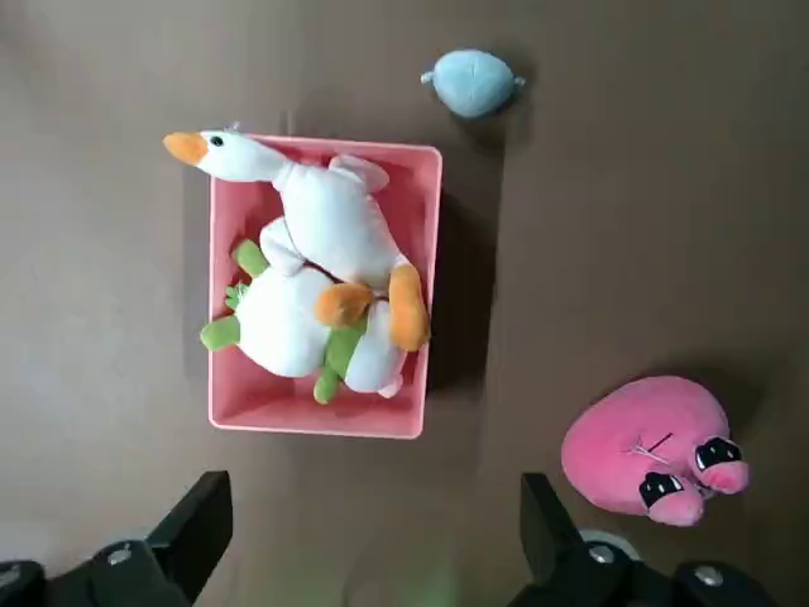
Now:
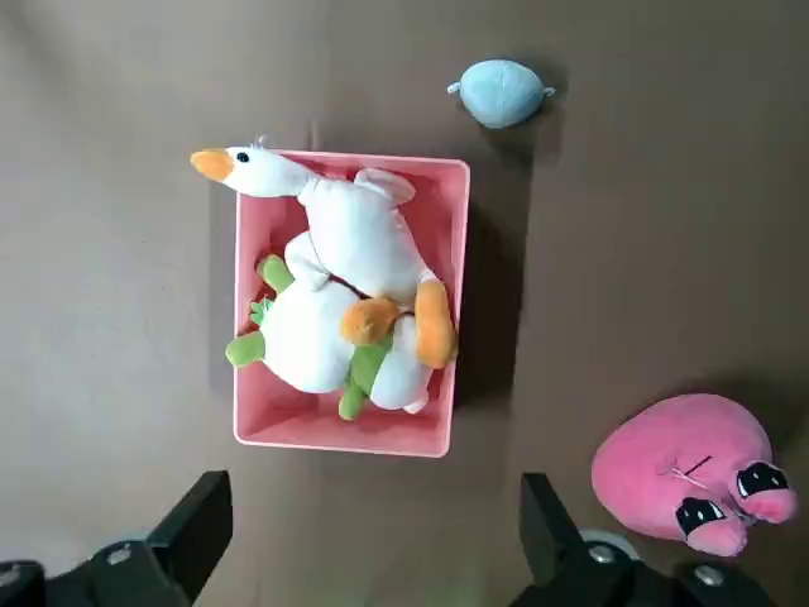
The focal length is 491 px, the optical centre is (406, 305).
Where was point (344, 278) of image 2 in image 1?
[319, 264]
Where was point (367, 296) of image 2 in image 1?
[341, 281]
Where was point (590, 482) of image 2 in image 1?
[560, 462]
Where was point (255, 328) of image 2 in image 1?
[230, 312]
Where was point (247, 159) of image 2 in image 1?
[221, 143]
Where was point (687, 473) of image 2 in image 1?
[649, 450]
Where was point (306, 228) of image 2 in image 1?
[281, 213]
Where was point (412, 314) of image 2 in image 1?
[386, 298]
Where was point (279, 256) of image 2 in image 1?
[254, 241]
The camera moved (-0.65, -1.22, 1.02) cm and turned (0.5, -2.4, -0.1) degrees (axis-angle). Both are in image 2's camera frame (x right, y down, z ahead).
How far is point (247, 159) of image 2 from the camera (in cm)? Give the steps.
Same point in image 1: (221, 143)
Lens distortion: small
Without the rotation = (221, 143) rotated by (-0.5, 2.4, 0.1) degrees = (245, 150)
Disparity in y = 150 − 159 = -9 px, too small to triangulate
Estimated depth ≈ 46.6 cm
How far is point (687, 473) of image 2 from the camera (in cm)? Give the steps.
Same point in image 1: (649, 450)
Lens distortion: small
Without the rotation = (649, 450) rotated by (-0.5, 2.4, 0.1) degrees = (676, 458)
Disparity in y = 458 − 473 = -15 px
Pixels from centre = 458 − 305 = 153 px
Depth = (focal length × move down − pixels from centre × move ahead) / disparity = (491 × (-1.22) − 153 × 1.02) / (-15) = (-599.02 − 156.06) / (-15) = -755.08 / (-15) = 50.3 cm
